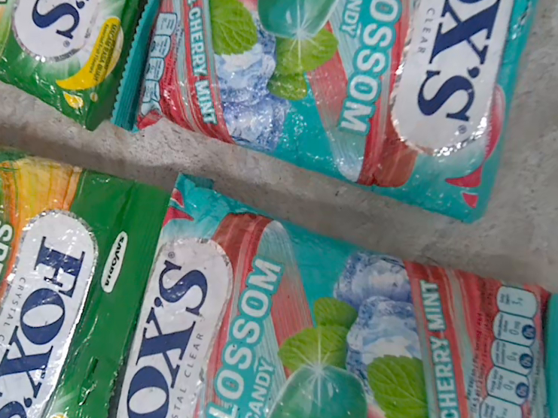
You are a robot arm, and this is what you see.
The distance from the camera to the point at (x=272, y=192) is 8 in.
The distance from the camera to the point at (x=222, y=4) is 7 in.
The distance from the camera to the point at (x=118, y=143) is 9 in.
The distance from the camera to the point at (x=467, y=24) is 7 in.
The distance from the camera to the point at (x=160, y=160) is 9 in.
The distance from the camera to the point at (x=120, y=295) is 8 in.
